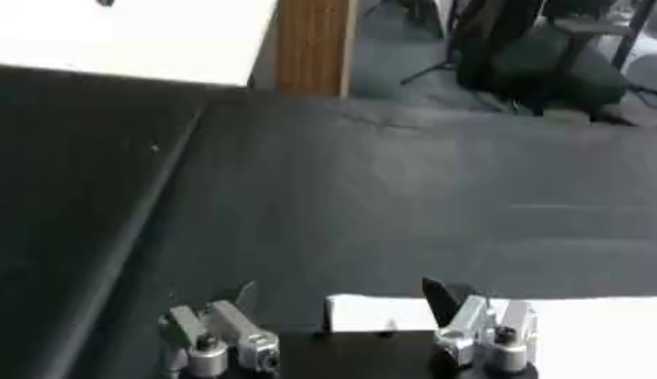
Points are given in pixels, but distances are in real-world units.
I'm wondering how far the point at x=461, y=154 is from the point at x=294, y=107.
156 millimetres.

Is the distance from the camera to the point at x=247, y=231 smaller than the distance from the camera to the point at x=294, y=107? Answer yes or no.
Yes.

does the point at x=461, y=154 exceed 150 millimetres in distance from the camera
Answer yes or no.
Yes.

